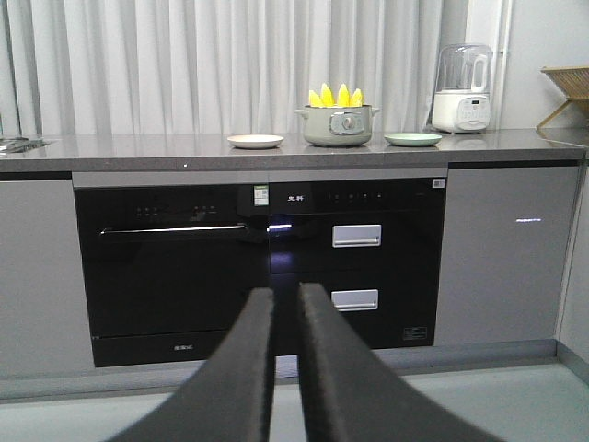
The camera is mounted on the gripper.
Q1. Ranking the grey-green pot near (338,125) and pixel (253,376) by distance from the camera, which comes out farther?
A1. the grey-green pot near (338,125)

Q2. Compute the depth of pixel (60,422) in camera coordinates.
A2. 1.50 m

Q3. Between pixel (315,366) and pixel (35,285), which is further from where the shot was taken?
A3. pixel (35,285)

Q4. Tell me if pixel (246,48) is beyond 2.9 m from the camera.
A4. no

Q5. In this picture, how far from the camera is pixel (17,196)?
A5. 1.15 m

